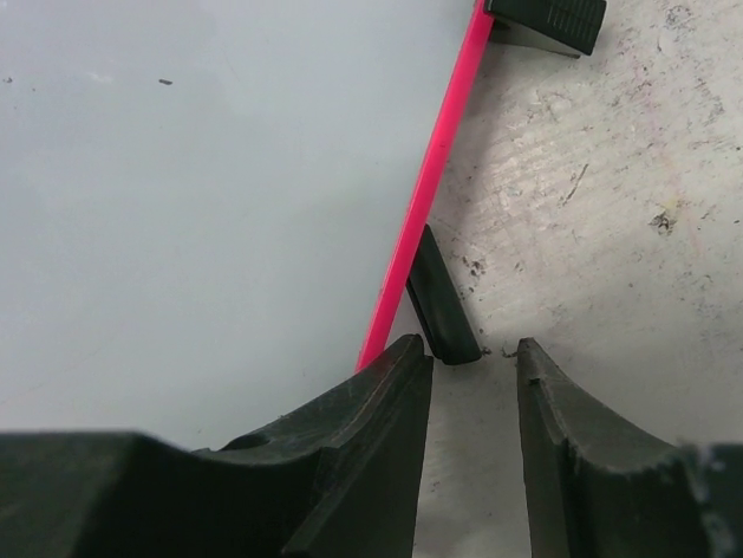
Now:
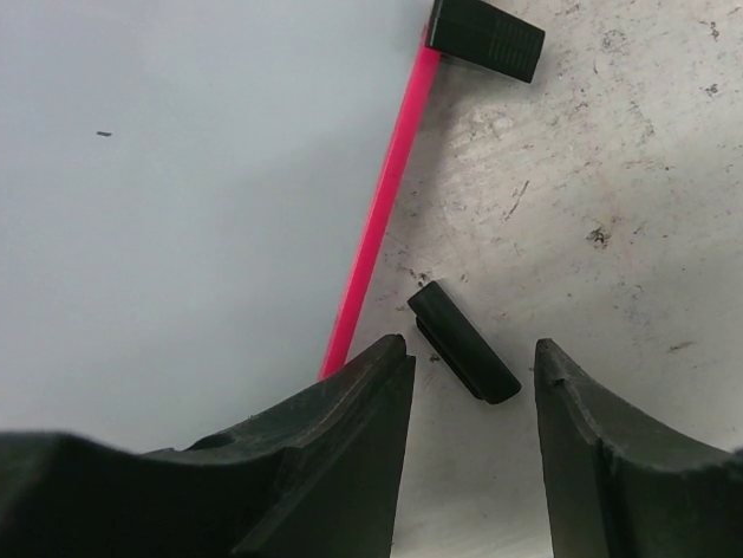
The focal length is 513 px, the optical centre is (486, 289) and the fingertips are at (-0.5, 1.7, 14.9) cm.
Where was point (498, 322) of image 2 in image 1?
[554, 314]
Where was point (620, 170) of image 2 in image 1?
[686, 151]
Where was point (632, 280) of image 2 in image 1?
[700, 270]
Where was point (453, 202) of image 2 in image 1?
[508, 187]
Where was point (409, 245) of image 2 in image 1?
[462, 232]
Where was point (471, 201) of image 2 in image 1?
[528, 186]
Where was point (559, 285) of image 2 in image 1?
[620, 275]
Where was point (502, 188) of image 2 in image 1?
[560, 172]
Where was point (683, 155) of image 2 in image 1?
out of view
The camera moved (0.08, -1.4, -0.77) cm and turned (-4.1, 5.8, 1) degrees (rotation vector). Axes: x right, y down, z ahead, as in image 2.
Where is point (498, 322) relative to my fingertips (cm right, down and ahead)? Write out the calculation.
In image 1: (554, 314)
Lens distortion: small
Corrected for the turn = (554, 314) rotated by (4.1, -5.8, -1) degrees = (502, 276)
Parallax in y = 276 - 322 = -46 px
Pixels from centre = 276 - 289 = -13 px
Depth = (focal length × move down - pixels from centre × move ahead) / parallax = (513 × (-1.4) - (-13) × (-0.77)) / (-46) = (-718.2 - 10.01) / (-46) = -728.21 / (-46) = 15.8 cm
Right of the camera = (x - centre x) × depth / focal length = (498 - 486) × 15.8 / 513 = 0.4 cm
Down from the camera = (y - centre y) × depth / focal length = (322 - 289) × 15.8 / 513 = 1.0 cm
Offset = (right, down, depth) - fingertips = (0.4, 1.0, 15.8) - (-0.5, 1.7, 14.9) = (0.9, -0.7, 0.9) cm
Would the fingertips close on that exact spot? maybe
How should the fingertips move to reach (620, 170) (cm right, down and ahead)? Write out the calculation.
In image 1: (686, 151)
Lens distortion: small
Corrected for the turn = (686, 151) rotated by (4.1, -5.8, -1) degrees = (629, 113)
Parallax in y = 113 - 170 = -57 px
Pixels from centre = 113 - 289 = -176 px
Depth = (focal length × move down - pixels from centre × move ahead) / parallax = (513 × (-1.4) - (-176) × (-0.77)) / (-57) = (-718.2 - 135.52) / (-57) = -853.72 / (-57) = 15.0 cm
Right of the camera = (x - centre x) × depth / focal length = (620 - 486) × 15.0 / 513 = 3.9 cm
Down from the camera = (y - centre y) × depth / focal length = (170 - 289) × 15.0 / 513 = -3.5 cm
Offset = (right, down, depth) - fingertips = (3.9, -3.5, 15.0) - (-0.5, 1.7, 14.9) = (4.4, -5.2, 0.1) cm
Would the fingertips close on that exact spot? no
